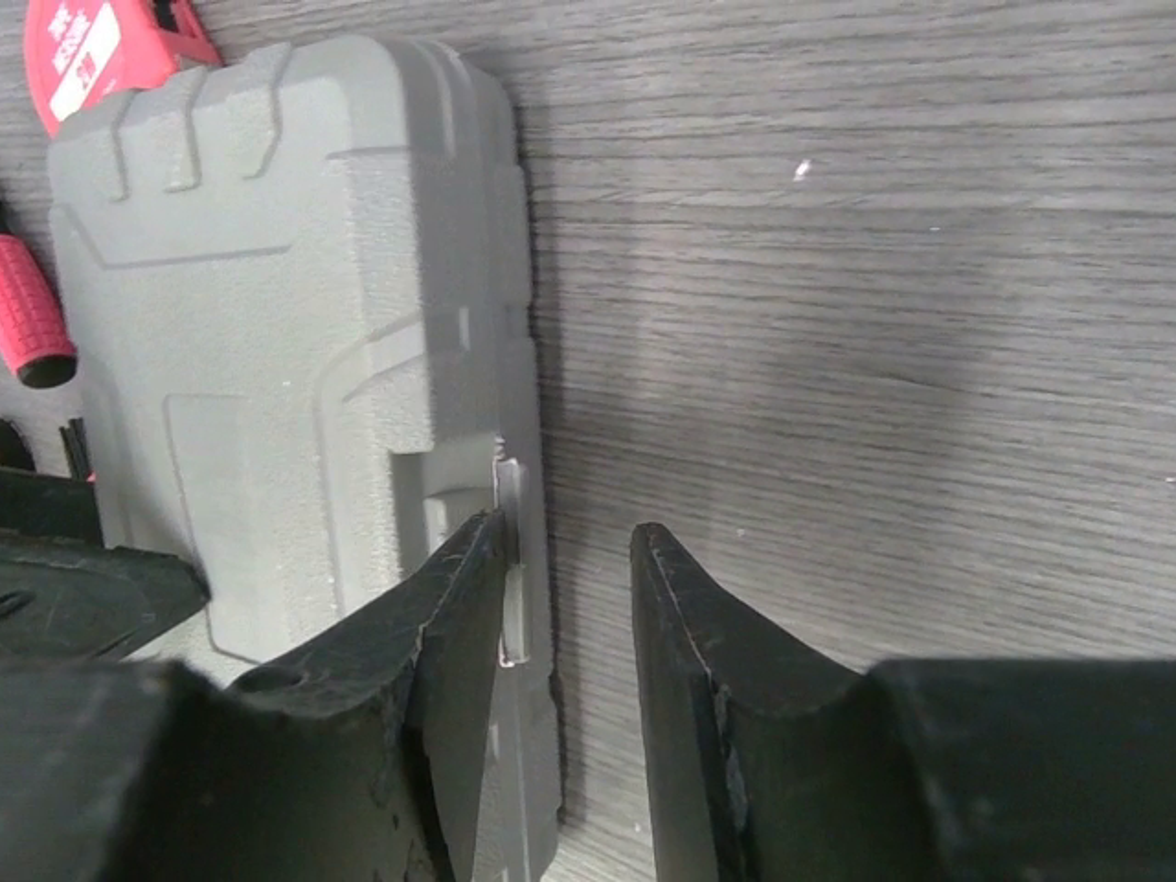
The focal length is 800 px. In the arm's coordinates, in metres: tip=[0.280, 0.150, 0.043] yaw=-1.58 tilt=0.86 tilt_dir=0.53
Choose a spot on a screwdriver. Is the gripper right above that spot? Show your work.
Screwdriver: at (11, 289)
Where the gripper would land: (646, 495)
Error right in the picture ≈ -0.230 m
Error up in the picture ≈ 0.047 m
Picture right, in the arm's axes = (cos(yaw), sin(yaw)) = (cos(-1.58), sin(-1.58)) = (-0.009, -1.000)
Picture up, in the arm's axes = (-sin(yaw), cos(yaw)) = (1.000, -0.009)
Move = error right · picture right + error up · picture up = -0.230 · (-0.009, -1.000) + 0.047 · (1.000, -0.009) = (0.049, 0.230) m
Target = tip + move = (0.280, 0.150) + (0.049, 0.230) = (0.329, 0.380) m
Length of the move = √(0.049² + 0.230²) = 0.235 m
Lined up (within 0.02 m)? 0.235 ≥ 0.02, so no
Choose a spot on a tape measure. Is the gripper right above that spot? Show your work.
Tape measure: at (109, 46)
Where the gripper would land: (646, 495)
Error right in the picture ≈ -0.149 m
Error up in the picture ≈ 0.111 m
Picture right, in the arm's axes = (cos(yaw), sin(yaw)) = (cos(-1.58), sin(-1.58)) = (-0.009, -1.000)
Picture up, in the arm's axes = (-sin(yaw), cos(yaw)) = (1.000, -0.009)
Move = error right · picture right + error up · picture up = -0.149 · (-0.009, -1.000) + 0.111 · (1.000, -0.009) = (0.112, 0.148) m
Target = tip + move = (0.280, 0.150) + (0.112, 0.148) = (0.392, 0.298) m
Length of the move = √(0.112² + 0.148²) = 0.186 m
Lined up (within 0.02 m)? 0.186 ≥ 0.02, so no
